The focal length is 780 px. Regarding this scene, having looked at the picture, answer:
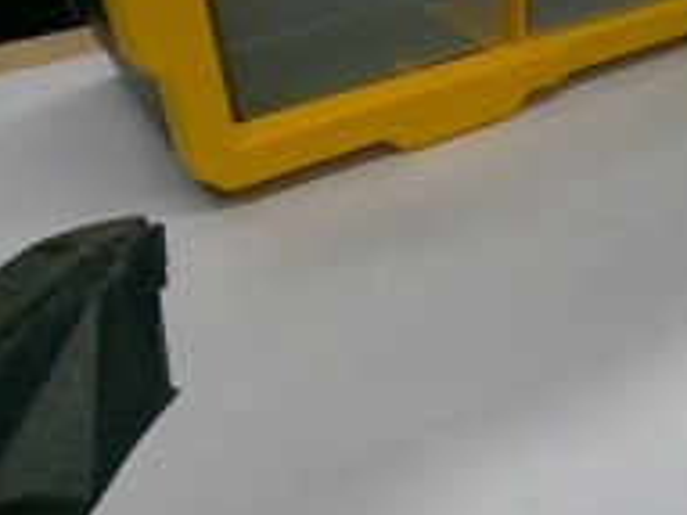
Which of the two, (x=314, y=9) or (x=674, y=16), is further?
(x=674, y=16)

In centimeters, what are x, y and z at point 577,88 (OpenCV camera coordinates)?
(10.2, -7.3, 32.5)

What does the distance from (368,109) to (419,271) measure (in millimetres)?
70

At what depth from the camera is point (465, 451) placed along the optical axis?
0.598 feet

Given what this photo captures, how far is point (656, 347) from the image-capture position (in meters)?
0.199

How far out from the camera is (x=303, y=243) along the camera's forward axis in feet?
0.844

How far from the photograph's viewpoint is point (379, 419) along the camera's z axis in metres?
0.194

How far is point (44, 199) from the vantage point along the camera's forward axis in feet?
0.980

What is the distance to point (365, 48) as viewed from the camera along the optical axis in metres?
0.278

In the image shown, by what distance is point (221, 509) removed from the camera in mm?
181

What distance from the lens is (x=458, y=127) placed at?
300mm

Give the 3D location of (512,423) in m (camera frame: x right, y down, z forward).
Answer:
(0.041, 0.040, 0.187)

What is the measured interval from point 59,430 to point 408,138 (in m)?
0.227

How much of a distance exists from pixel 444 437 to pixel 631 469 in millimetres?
44

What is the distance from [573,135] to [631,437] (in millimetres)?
149

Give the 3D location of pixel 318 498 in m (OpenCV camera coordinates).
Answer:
(-0.005, 0.053, 0.179)

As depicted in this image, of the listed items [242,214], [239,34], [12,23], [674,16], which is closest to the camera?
[239,34]

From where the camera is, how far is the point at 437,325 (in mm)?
218

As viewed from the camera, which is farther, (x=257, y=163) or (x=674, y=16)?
(x=674, y=16)

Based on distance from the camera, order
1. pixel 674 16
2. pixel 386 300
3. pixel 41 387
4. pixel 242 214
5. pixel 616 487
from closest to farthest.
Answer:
pixel 41 387
pixel 616 487
pixel 386 300
pixel 242 214
pixel 674 16

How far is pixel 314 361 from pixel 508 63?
149mm
